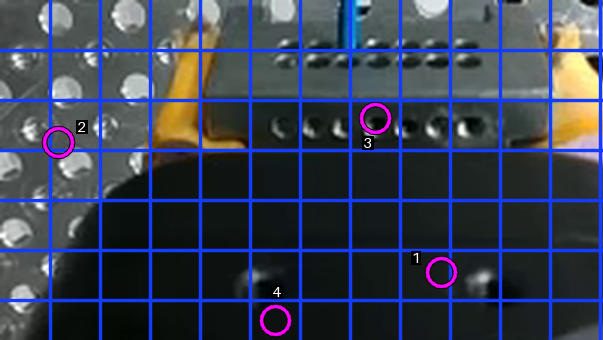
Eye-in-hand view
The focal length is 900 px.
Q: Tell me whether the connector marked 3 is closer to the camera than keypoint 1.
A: no
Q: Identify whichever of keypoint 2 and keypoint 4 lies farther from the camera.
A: keypoint 2
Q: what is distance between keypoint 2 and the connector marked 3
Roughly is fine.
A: 16 cm
